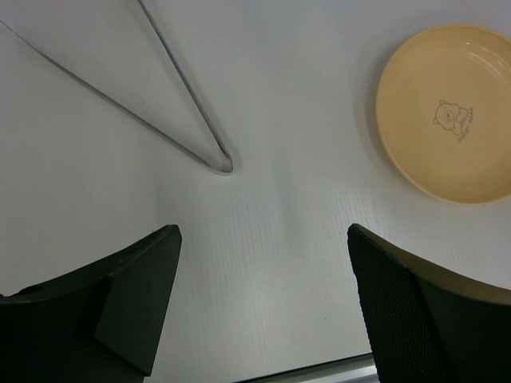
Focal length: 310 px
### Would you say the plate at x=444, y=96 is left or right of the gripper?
right

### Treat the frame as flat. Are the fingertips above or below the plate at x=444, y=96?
below

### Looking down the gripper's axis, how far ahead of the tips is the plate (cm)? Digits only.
23.1

